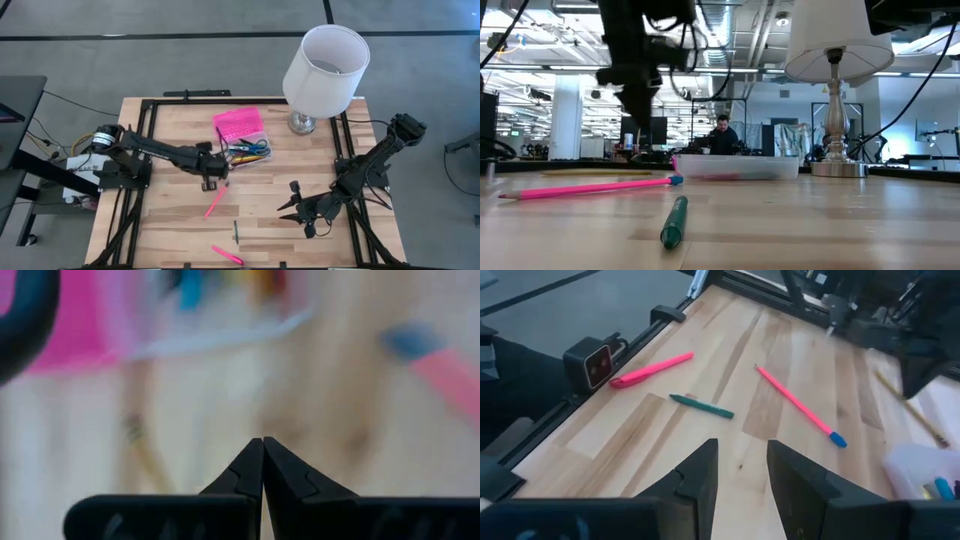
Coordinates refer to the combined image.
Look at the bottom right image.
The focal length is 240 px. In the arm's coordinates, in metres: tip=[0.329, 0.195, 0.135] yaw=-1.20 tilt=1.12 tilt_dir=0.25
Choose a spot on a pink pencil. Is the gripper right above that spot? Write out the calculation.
Pink pencil: at (799, 408)
Where the gripper would land: (688, 539)
Offset right in the image ~ 0.152 m
Offset up in the image ~ 0.191 m
Image right, in the arm's axes = (cos(yaw), sin(yaw)) = (cos(-1.20), sin(-1.20)) = (0.362, -0.932)
Image up, in the arm's axes = (-sin(yaw), cos(yaw)) = (0.932, 0.362)
Move = offset right * image right + offset up * image up = 0.152 * (0.362, -0.932) + 0.191 * (0.932, 0.362) = (0.233, -0.073) m
Goal = tip + move = (0.329, 0.195) + (0.233, -0.073) = (0.562, 0.122) m
Length of the move = sqrt(0.233**2 + (-0.073)**2) = 0.244 m
Lined up (within 0.02 m)? 0.244 >= 0.02, so no
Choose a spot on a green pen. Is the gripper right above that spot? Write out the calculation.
Green pen: at (703, 407)
Where the gripper would land: (688, 539)
Offset right in the image ~ 0.006 m
Offset up in the image ~ 0.159 m
Image right, in the arm's axes = (cos(yaw), sin(yaw)) = (cos(-1.20), sin(-1.20)) = (0.362, -0.932)
Image up, in the arm's axes = (-sin(yaw), cos(yaw)) = (0.932, 0.362)
Move = offset right * image right + offset up * image up = 0.006 * (0.362, -0.932) + 0.159 * (0.932, 0.362) = (0.150, 0.052) m
Goal = tip + move = (0.329, 0.195) + (0.150, 0.052) = (0.479, 0.247) m
Length of the move = sqrt(0.150**2 + 0.052**2) = 0.159 m
Lined up (within 0.02 m)? 0.159 >= 0.02, so no
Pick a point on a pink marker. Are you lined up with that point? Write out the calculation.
Pink marker: at (652, 371)
Where the gripper would land: (688, 539)
Offset right in the image ~ -0.071 m
Offset up in the image ~ 0.207 m
Image right, in the arm's axes = (cos(yaw), sin(yaw)) = (cos(-1.20), sin(-1.20)) = (0.362, -0.932)
Image up, in the arm's axes = (-sin(yaw), cos(yaw)) = (0.932, 0.362)
Move = offset right * image right + offset up * image up = -0.071 * (0.362, -0.932) + 0.207 * (0.932, 0.362) = (0.167, 0.141) m
Goal = tip + move = (0.329, 0.195) + (0.167, 0.141) = (0.496, 0.336) m
Length of the move = sqrt(0.167**2 + 0.141**2) = 0.219 m
Lined up (within 0.02 m)? 0.219 >= 0.02, so no
